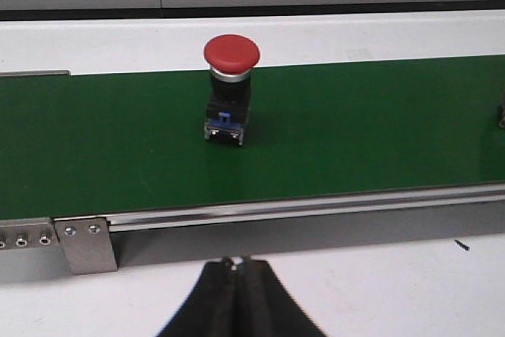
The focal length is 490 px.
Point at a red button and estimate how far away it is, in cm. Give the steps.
Location: (232, 54)
Edges: (204, 54), (260, 54)
Size in the image = 260 − 204 = 56 px
Physical size ≈ 3.7 cm
Depth = focal length × physical size / size in the image = 490 × 3.7 / 56 = 32.4 cm
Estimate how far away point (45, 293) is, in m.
0.37
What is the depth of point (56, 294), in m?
0.37
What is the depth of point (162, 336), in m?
0.08
